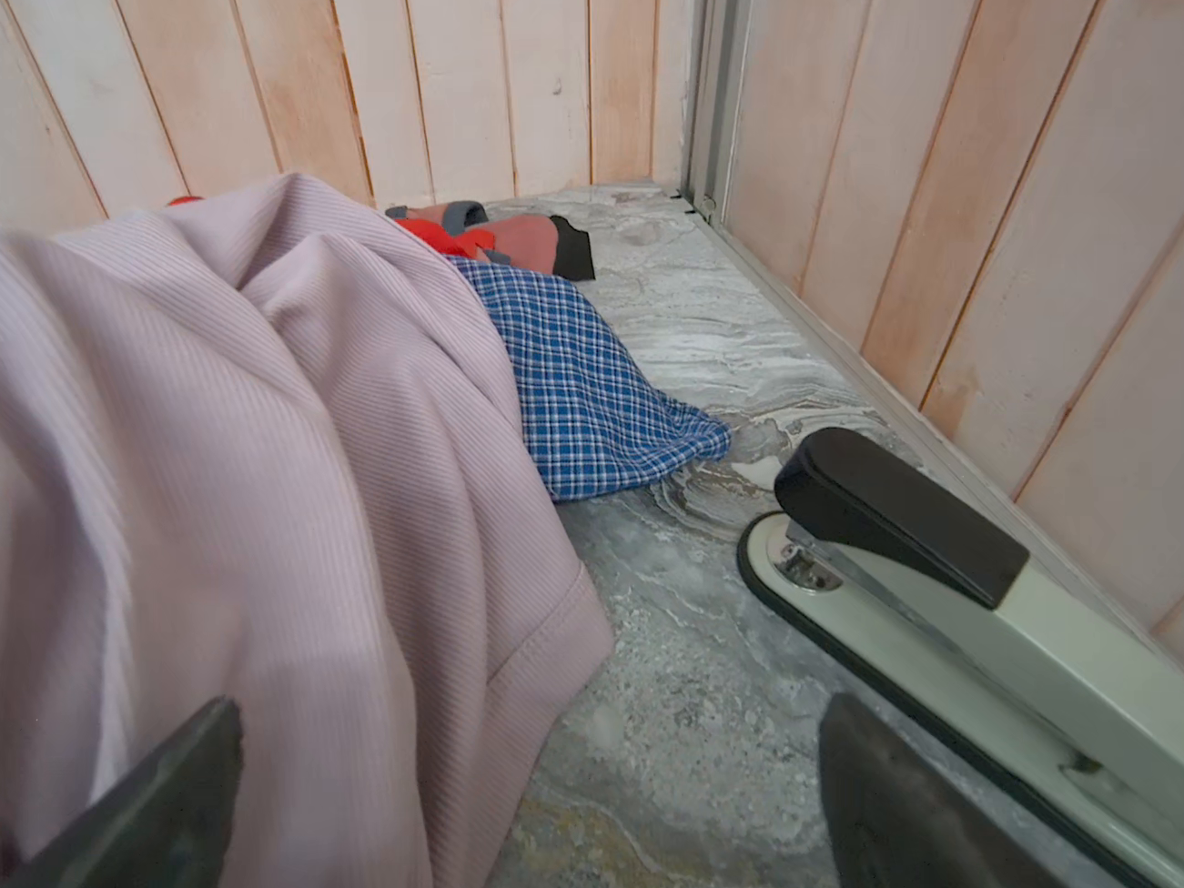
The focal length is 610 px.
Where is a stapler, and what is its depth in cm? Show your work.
Pixel: (925, 599)
Edges: (1013, 795), (1136, 637)
Apparent size = sqrt((1136 - 1013)**2 + (795 - 637)**2) = 200 px
Real size ~ 5.3 cm
Distance from the camera = focal length * real size / apparent size = 610 * 5.3 / 200 = 16.2 cm
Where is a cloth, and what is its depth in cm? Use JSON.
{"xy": [111, 473], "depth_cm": 10.0}
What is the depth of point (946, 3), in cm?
29.9
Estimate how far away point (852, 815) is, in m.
0.087
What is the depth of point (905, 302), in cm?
35.6
